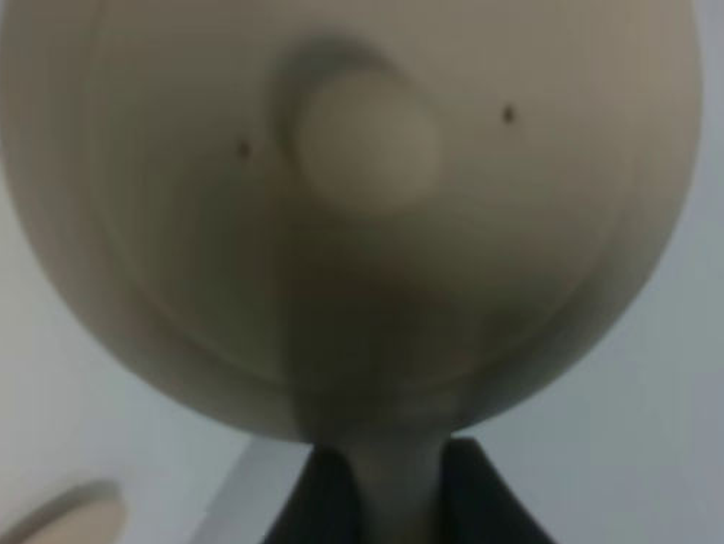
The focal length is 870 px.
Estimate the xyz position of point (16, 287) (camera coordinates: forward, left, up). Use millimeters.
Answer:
(282, 111, -5)

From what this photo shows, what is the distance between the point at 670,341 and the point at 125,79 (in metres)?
0.41

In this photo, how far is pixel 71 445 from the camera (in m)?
0.40

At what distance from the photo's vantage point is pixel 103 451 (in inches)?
17.10

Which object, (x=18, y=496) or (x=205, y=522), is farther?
(x=205, y=522)

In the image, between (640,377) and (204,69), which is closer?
(204,69)

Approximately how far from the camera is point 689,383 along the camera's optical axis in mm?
503

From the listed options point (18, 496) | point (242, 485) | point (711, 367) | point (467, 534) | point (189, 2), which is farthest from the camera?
point (242, 485)

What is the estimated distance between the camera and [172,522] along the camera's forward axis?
0.63 meters

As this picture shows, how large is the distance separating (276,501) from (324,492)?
60.2 centimetres

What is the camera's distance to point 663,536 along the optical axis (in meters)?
0.56

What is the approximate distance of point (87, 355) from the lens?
353 mm

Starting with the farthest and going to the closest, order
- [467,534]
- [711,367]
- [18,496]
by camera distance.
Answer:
1. [711,367]
2. [18,496]
3. [467,534]

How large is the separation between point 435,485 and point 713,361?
1.413ft

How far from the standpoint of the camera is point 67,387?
0.36 meters

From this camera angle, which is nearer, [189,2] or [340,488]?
[340,488]

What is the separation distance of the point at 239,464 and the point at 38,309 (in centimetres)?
39.6

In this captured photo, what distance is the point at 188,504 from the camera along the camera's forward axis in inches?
24.72

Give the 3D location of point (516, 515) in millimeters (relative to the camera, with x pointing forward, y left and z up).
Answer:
(94, -17, -26)

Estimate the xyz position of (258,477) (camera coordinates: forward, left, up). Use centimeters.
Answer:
(67.4, 8.0, -15.8)

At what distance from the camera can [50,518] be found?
429 mm

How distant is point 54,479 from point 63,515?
4.5 centimetres

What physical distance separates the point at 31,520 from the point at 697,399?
14.19 inches
